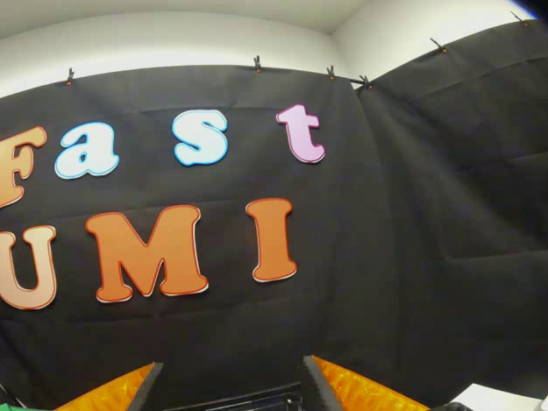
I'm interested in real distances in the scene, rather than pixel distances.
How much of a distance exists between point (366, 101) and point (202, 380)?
1592 millimetres

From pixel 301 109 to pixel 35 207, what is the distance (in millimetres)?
1132

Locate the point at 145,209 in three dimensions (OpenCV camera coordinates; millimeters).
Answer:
(-417, 6, 879)

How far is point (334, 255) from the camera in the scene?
3.507 ft

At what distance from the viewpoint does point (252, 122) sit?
1090 mm

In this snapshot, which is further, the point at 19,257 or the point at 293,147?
the point at 293,147

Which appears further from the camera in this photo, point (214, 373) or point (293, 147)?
point (293, 147)

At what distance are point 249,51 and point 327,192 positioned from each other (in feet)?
3.004

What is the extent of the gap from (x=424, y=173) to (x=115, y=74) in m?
1.341

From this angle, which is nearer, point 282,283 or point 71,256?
point 71,256

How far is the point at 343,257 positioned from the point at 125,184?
0.849 meters

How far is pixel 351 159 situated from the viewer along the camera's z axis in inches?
47.56

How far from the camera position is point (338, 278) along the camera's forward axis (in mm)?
1050

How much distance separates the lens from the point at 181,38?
1166mm

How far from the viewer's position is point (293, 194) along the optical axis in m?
1.077

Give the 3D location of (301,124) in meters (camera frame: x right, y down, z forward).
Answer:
(0.122, -0.393, 1.172)

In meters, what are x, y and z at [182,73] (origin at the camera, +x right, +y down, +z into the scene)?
(-0.349, -0.660, 1.054)

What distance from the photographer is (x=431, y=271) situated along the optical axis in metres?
0.987

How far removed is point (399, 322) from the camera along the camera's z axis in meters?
1.057

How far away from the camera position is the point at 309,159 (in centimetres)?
114.4

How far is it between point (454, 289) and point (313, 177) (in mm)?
743
